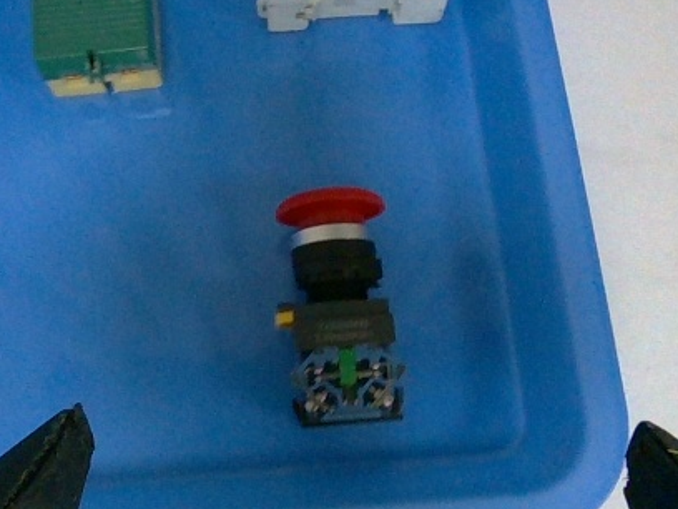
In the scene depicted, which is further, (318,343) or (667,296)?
(667,296)

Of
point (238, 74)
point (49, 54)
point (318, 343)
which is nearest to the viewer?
point (318, 343)

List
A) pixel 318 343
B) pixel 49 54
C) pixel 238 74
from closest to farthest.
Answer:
pixel 318 343
pixel 49 54
pixel 238 74

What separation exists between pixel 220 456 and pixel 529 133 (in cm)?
15.7

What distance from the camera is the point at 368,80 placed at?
27.2cm

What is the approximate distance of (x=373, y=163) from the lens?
0.858 ft

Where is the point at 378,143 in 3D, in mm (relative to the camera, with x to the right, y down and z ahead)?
(15, -43, 264)

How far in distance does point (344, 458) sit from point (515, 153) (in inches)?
4.94

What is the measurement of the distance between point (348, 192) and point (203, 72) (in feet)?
0.308

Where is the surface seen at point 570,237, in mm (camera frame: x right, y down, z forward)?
(77, -6, 227)

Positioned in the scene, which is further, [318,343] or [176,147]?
[176,147]

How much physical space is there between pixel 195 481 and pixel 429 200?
0.134 meters

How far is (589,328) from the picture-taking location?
0.713ft

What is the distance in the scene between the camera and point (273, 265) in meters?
0.247

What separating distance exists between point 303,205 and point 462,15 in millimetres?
123

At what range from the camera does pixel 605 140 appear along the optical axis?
0.274m

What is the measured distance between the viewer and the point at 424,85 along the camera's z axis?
0.274 meters

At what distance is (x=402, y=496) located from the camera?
203 millimetres

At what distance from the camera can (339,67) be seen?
10.75 inches

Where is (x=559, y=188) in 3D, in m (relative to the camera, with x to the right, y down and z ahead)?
(0.075, -0.022, 0.232)

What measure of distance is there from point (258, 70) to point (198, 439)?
5.78 inches

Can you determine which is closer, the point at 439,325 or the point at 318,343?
the point at 318,343

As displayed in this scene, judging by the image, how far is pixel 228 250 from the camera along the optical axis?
24.7 cm
